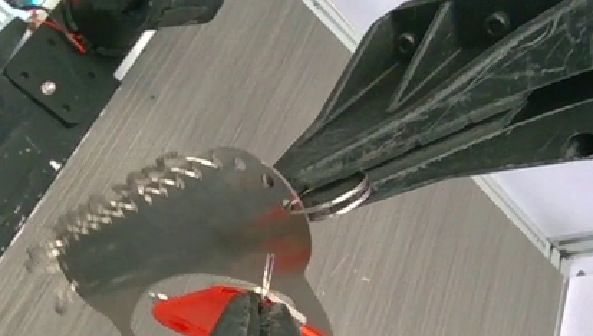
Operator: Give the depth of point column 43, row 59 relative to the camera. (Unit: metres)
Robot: 0.511m
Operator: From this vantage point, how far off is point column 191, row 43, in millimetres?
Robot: 624mm
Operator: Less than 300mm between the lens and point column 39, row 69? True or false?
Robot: false
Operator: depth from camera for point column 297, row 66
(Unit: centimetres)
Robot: 71.2cm
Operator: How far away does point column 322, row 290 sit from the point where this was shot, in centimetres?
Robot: 64.4cm
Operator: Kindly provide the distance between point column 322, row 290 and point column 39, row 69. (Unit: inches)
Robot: 13.5in
